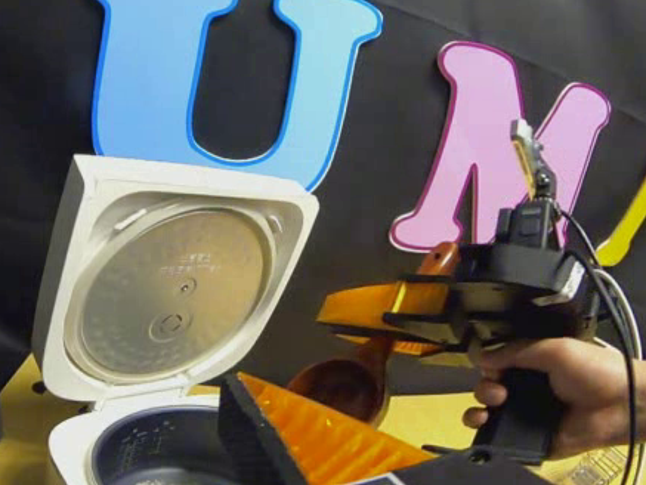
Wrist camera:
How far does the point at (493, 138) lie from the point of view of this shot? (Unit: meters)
0.611 m.
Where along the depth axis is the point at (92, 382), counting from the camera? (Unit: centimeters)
36.3 cm.
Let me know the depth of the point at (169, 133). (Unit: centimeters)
47.3 cm.
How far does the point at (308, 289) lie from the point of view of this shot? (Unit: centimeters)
63.6 cm.
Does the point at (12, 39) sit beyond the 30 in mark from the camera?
No.
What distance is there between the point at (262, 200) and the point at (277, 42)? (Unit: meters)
0.220 m.
